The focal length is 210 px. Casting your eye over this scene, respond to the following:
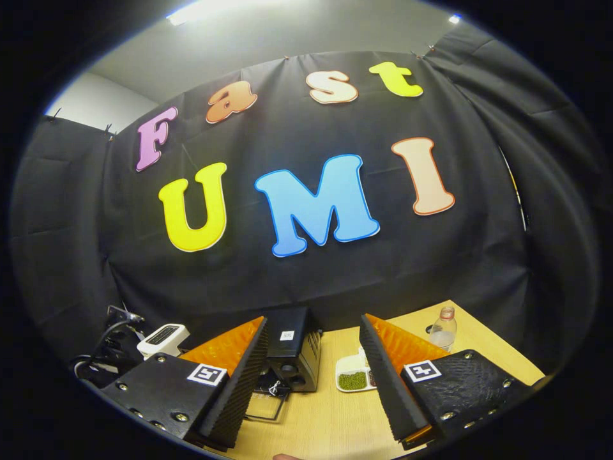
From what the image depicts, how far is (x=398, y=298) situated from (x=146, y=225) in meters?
0.996

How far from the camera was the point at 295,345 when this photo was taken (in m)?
0.361

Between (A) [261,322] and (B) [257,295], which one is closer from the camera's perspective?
(A) [261,322]

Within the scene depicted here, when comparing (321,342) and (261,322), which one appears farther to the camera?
(321,342)

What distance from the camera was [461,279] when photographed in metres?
0.588

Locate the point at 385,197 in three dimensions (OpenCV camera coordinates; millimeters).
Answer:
(243, -115, 588)

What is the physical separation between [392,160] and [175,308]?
101.5cm

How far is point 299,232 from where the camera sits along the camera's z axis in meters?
0.618

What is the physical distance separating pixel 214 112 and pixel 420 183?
80.8 centimetres

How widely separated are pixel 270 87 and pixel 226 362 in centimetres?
87.6

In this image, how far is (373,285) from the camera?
0.616m

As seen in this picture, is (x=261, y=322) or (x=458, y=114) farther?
(x=458, y=114)

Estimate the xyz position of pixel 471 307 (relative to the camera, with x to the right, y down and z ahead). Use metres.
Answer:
(0.672, 0.354, 0.575)

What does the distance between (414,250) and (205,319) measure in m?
0.818

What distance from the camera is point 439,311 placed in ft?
1.849

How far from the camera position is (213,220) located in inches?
25.27

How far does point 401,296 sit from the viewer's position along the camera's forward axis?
61.4 centimetres

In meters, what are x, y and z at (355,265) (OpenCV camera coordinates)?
(0.153, 0.124, 0.614)

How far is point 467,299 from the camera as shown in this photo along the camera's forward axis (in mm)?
584

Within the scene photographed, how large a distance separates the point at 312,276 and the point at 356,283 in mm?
143

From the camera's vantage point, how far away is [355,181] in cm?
59.0
